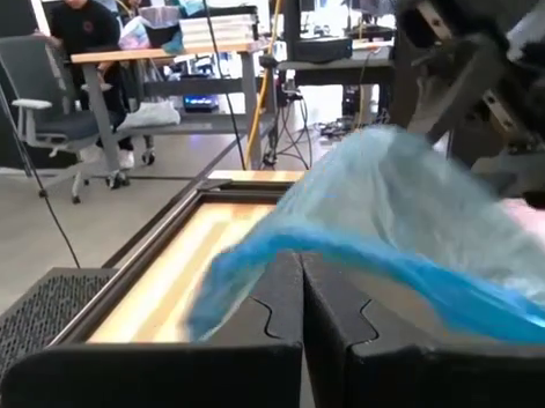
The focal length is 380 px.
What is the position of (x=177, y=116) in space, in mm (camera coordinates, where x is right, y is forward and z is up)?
(-785, 3101, 728)

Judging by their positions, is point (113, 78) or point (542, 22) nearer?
point (542, 22)

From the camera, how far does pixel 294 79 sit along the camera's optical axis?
104.4 cm

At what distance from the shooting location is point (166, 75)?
10.044 feet

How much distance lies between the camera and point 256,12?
2.251 meters

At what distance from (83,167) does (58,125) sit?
0.497m

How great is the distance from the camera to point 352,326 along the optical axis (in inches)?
2.51

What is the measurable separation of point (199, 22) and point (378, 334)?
8.020ft

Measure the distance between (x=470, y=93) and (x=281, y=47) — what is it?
94.1 centimetres

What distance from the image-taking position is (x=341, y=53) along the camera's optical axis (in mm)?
1007

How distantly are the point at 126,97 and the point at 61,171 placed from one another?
852mm

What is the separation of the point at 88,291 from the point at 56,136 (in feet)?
7.372

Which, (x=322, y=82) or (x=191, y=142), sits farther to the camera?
(x=191, y=142)

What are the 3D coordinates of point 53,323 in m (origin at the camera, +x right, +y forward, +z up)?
(-0.450, 0.761, -0.245)

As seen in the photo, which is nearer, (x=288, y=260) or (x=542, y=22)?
(x=288, y=260)

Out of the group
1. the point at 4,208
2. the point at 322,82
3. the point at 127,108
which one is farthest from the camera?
the point at 127,108

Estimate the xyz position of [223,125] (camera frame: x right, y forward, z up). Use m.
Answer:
(-0.397, 3.065, 0.643)

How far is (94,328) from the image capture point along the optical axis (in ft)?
1.511

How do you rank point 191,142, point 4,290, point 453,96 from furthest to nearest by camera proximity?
point 191,142 → point 4,290 → point 453,96

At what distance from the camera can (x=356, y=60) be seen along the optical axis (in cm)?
97.7

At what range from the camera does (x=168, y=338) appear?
1.448 feet

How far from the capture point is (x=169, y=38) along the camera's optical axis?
7.356ft

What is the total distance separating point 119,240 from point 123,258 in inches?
8.43
